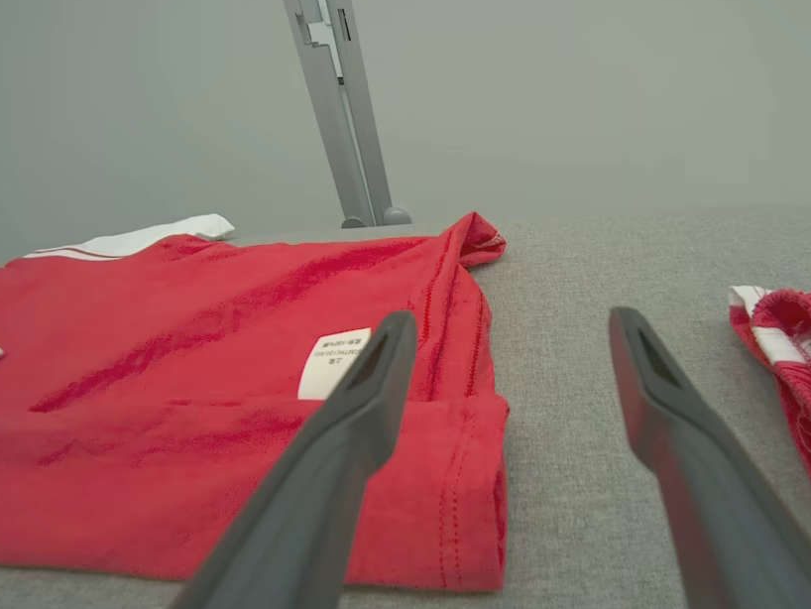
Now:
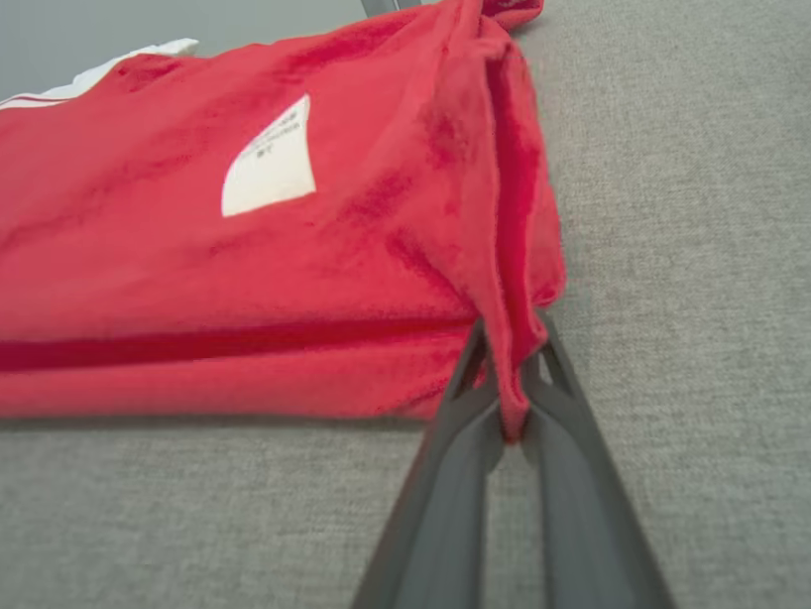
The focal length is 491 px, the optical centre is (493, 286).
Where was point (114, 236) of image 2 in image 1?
[117, 460]
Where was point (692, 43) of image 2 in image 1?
[606, 312]
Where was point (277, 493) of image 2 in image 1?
out of view
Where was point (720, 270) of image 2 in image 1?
[621, 533]
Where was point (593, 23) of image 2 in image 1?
[533, 281]
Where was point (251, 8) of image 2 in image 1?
[234, 185]
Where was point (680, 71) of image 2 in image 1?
[597, 340]
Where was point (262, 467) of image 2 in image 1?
out of view
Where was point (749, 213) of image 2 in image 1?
[642, 482]
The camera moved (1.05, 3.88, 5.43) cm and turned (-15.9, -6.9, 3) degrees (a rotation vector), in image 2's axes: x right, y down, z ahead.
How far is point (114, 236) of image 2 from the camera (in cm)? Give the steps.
Same point in image 1: (117, 460)
Lens distortion: too large to triangulate
Depth ≈ 17.8 cm
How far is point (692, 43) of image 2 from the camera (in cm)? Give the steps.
Same point in image 1: (606, 312)
Lens distortion: small
With the camera's turn undone = (606, 312) rotated by (15.9, 6.9, -3) degrees = (672, 164)
Parallax in y = 164 − 43 = 121 px
Pixels from centre = 164 − 286 = -122 px
Depth = (focal length × move down − pixels from centre × move ahead) / parallax = (491 × 3.88 − (-122) × 5.43) / 121 = (1905.08 − (-662.46)) / 121 = 2567.54 / 121 = 21.2 cm
